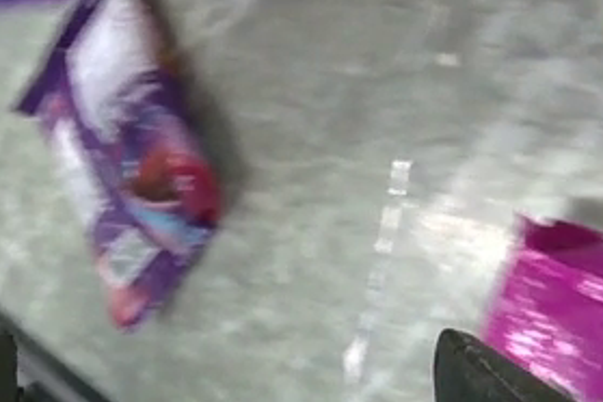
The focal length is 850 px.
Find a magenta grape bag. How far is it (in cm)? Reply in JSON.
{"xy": [104, 100], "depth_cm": 44.4}
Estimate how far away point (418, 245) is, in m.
0.359
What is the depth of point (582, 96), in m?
0.302
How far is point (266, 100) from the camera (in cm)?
41.3
